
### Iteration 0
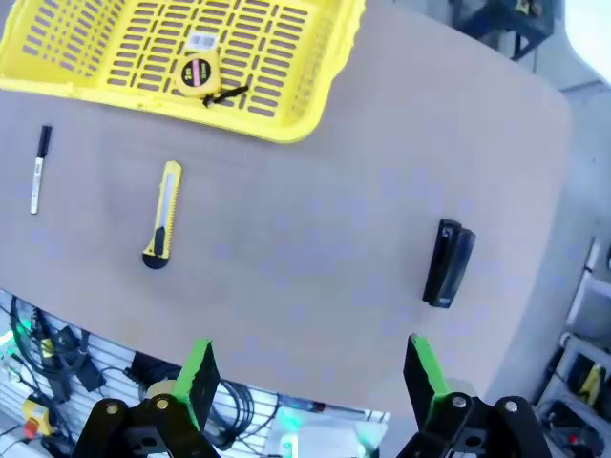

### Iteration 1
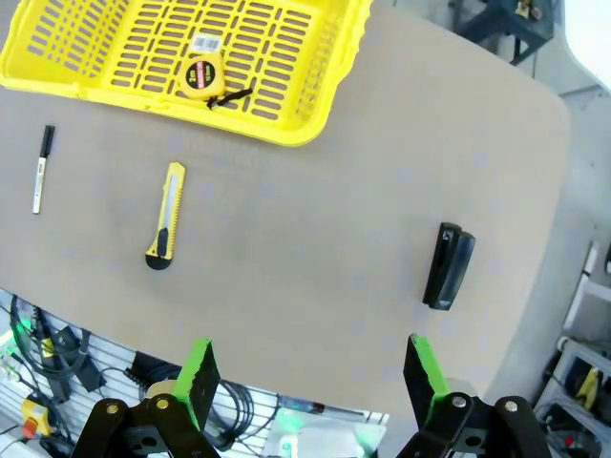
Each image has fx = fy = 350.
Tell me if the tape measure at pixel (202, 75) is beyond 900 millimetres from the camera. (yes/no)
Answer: no
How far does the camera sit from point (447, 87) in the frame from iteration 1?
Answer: I'd say 435 millimetres.
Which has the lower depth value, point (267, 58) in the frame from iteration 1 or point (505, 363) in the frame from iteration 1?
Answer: The closer one is point (267, 58) in the frame from iteration 1.
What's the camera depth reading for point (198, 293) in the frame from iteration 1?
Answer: About 457 millimetres.
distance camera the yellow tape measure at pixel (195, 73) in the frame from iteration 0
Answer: The depth is 382 millimetres.
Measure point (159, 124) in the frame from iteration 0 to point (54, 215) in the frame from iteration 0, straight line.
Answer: About 218 millimetres, straight-line.
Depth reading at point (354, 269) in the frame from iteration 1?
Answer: About 465 millimetres.
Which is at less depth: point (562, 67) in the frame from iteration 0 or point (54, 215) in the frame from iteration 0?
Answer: Point (54, 215) in the frame from iteration 0 is closer.
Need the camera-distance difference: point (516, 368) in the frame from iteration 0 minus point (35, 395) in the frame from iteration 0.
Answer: I'd say 947 millimetres.
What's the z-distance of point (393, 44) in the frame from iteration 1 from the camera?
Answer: The depth is 421 millimetres.
